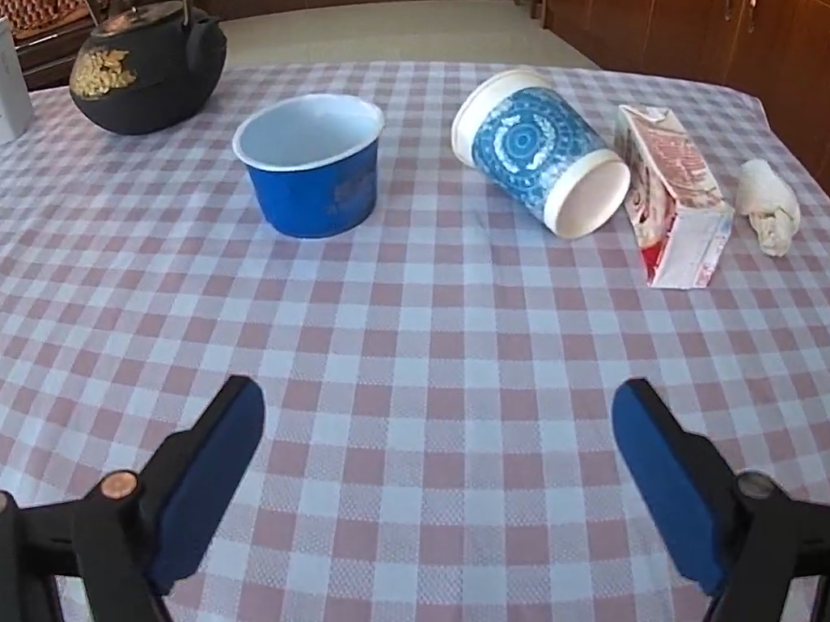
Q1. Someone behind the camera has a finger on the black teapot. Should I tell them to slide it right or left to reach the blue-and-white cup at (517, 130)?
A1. right

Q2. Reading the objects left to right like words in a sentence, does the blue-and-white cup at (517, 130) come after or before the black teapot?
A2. after

